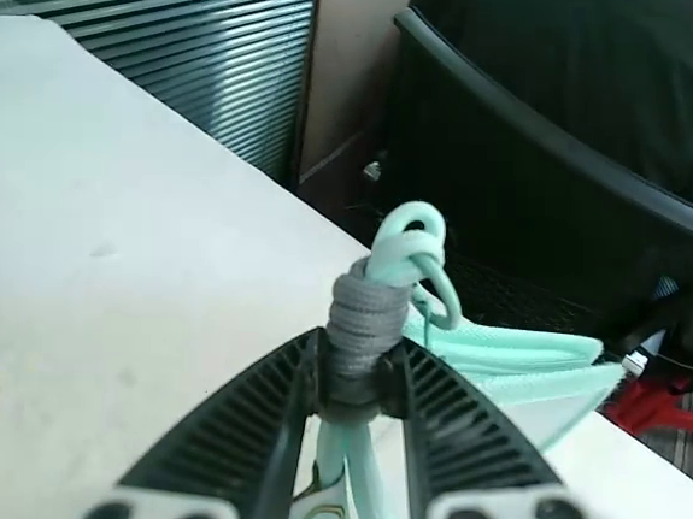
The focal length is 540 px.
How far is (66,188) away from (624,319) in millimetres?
755

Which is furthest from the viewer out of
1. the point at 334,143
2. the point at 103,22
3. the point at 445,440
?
the point at 334,143

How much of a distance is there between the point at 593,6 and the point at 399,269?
2.050 ft

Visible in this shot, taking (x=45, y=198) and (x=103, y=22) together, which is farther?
(x=103, y=22)

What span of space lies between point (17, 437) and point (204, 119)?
84.1cm

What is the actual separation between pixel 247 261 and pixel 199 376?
0.421 ft

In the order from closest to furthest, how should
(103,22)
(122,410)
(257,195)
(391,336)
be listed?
(391,336)
(122,410)
(257,195)
(103,22)

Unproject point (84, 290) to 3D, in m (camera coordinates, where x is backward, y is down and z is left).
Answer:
(-0.457, 0.026, 0.213)

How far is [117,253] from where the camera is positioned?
0.490 m

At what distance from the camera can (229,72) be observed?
109.4cm

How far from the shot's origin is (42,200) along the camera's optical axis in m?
0.504

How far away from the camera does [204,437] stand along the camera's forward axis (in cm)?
9.4

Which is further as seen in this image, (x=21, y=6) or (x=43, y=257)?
(x=21, y=6)

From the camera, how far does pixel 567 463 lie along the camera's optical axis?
1.609 feet

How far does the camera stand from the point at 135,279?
47.8 cm

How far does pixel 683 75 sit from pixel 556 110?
0.467 feet

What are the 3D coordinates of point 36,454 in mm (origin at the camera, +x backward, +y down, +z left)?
(-371, 129, 204)

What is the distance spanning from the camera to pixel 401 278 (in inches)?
4.99

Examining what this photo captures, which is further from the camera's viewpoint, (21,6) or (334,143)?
(334,143)

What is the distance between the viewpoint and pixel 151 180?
0.557 meters

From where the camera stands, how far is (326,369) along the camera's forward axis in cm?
12.6

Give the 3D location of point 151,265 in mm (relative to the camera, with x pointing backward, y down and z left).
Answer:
(-492, 5, 172)

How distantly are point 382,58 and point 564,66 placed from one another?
2.874 ft
